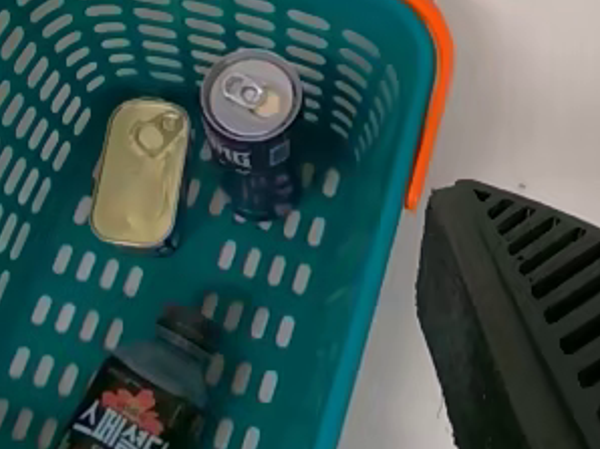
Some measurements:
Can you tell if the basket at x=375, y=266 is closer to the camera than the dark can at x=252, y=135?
Yep.
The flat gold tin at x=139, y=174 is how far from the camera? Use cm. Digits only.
51.2
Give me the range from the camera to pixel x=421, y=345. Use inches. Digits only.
15.7
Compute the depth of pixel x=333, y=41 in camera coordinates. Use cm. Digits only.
45.6
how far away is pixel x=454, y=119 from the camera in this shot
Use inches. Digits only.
16.9
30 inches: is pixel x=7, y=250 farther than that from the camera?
Nope.
